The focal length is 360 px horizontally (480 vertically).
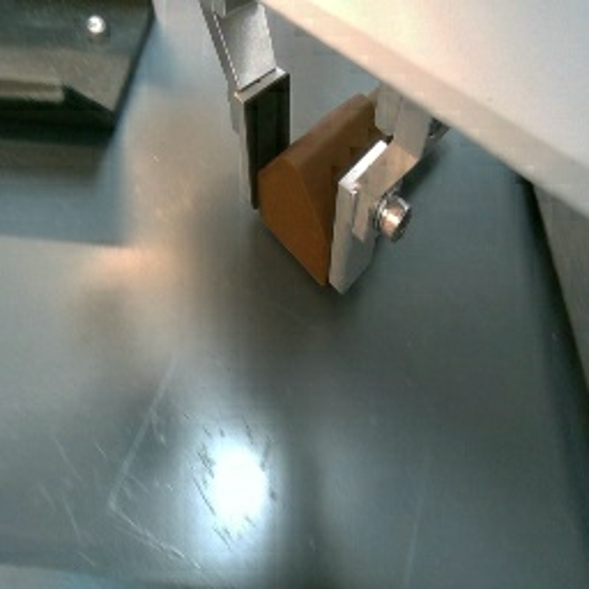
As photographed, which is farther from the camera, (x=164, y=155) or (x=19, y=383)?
(x=164, y=155)

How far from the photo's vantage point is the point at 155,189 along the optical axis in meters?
0.168

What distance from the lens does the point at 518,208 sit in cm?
16.9

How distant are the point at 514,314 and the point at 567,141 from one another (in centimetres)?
10.6

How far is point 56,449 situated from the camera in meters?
0.123

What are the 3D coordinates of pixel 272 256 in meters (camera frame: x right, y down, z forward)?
(-0.006, -0.012, 0.156)

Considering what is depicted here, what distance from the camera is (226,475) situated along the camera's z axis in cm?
12.2

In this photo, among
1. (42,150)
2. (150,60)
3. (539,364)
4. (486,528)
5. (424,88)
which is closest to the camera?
(424,88)

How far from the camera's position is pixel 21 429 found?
0.413ft

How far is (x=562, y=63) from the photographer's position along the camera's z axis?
5.6 cm

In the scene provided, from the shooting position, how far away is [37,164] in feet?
0.568

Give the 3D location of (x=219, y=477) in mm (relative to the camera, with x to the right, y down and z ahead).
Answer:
(-23, 47, 121)

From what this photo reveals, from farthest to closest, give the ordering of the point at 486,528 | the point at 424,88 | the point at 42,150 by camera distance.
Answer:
the point at 42,150 > the point at 486,528 > the point at 424,88

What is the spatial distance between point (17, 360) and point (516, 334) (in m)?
0.196

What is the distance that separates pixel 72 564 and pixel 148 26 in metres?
0.210

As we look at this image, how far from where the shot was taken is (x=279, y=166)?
0.443 feet

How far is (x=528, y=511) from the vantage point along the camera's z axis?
0.390 ft

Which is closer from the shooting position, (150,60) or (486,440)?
(486,440)

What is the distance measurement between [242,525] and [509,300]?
125 millimetres

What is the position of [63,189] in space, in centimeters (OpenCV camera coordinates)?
(-10.6, -3.7, 16.7)

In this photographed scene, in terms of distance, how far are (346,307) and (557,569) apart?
93 millimetres

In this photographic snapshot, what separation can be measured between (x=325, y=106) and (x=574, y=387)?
14.7 centimetres
